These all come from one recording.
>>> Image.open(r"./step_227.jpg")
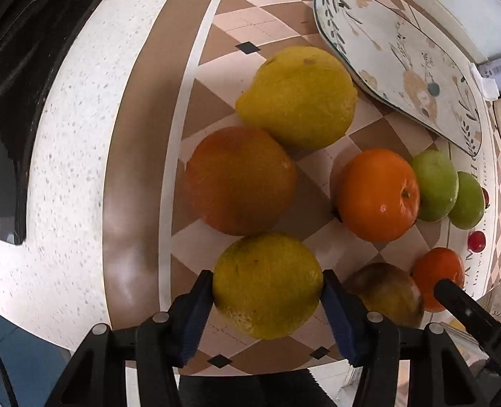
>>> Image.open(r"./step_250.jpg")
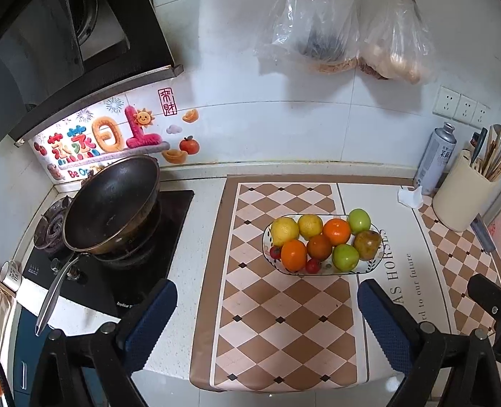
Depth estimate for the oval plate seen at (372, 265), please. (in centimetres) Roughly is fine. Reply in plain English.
Along the camera's viewing axis, the oval plate seen at (372, 265) is 41 centimeters out.
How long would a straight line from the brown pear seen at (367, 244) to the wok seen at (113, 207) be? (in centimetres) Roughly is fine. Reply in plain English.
The distance separating the brown pear seen at (367, 244) and the wok seen at (113, 207) is roughly 66 centimeters.
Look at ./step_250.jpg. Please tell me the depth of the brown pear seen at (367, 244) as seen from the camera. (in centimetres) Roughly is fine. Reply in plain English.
The range from the camera to the brown pear seen at (367, 244) is 40 centimeters.
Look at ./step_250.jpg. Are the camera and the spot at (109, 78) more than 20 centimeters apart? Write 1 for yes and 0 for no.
1
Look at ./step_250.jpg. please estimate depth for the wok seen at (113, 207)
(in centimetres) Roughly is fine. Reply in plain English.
The distance between the camera and the wok seen at (113, 207) comes out to 55 centimeters.
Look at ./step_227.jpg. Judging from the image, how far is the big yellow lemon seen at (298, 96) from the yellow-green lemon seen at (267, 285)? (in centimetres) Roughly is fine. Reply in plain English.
The estimated distance from the yellow-green lemon seen at (267, 285) to the big yellow lemon seen at (298, 96) is 9 centimeters.
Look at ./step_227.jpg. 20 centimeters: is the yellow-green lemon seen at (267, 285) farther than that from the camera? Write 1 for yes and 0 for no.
0
